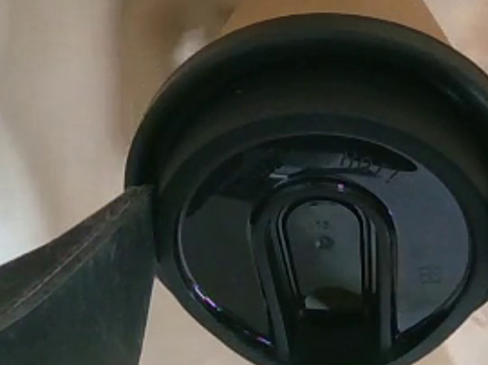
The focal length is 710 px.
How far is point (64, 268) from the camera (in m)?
0.098
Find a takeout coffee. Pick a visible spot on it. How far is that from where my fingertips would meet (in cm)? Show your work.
Where the fingertips would meet: at (326, 200), depth ≈ 14.9 cm
Takeout coffee: at (329, 212), depth ≈ 13.9 cm
Ahead = object depth - fingertip depth = 13.9 - 14.9 = -1.0 cm
Right of the fingertips ≈ 0.1 cm
Down from the fingertips ≈ 0.1 cm
Distance = sqrt(ahead^2 + right^2 + down^2) = sqrt((-1.0)^2 + 0.1^2 + 0.1^2) = 1.0 cm
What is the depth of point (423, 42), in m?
0.135
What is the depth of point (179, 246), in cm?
14.5
